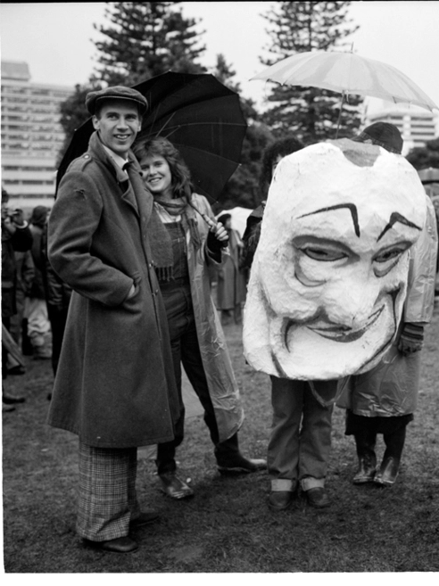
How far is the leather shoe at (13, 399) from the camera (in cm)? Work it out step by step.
Opposite edges: (2, 396), (25, 401)
Actual span parallel to the image plane ≈ 20.9 cm
Span in the image = √((25 − 2)² + (401 − 396)²) = 24 px
Focal length ≈ 700 px
Distance = focal length × actual span / span in the image = 700 × 20.9 / 24 = 609.6 cm
